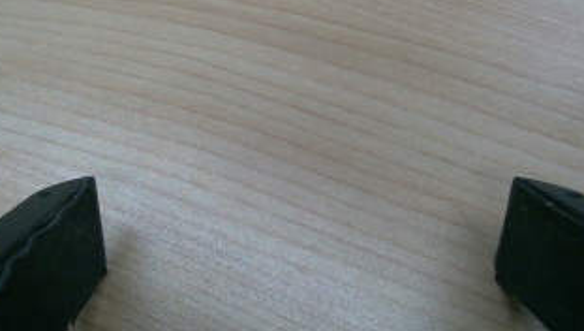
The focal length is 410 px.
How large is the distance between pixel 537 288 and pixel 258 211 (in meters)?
0.059

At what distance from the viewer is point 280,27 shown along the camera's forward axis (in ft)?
0.420

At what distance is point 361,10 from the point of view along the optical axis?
13.3 centimetres

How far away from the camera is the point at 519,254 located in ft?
0.264

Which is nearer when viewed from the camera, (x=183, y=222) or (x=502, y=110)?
(x=183, y=222)

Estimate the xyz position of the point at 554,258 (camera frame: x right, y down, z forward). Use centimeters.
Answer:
(4.5, 1.6, 7.2)

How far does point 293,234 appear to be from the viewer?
9.8cm

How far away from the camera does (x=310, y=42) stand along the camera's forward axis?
12.6 cm

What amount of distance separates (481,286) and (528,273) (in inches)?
0.72

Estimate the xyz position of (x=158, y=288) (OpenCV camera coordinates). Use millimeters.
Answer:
(-30, 28, 90)

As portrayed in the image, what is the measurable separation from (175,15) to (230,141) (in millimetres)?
50

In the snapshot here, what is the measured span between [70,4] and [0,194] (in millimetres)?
67

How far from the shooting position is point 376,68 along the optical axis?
122 millimetres

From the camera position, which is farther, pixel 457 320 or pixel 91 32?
pixel 91 32

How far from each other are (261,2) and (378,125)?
0.057 m

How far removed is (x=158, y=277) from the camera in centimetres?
9.1

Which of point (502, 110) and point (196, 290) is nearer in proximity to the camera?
point (196, 290)

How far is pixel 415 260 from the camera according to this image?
9.7 centimetres

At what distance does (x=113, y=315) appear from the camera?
0.286 feet

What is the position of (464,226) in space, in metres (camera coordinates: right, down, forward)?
(0.041, 0.015, 0.101)

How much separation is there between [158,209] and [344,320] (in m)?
0.051
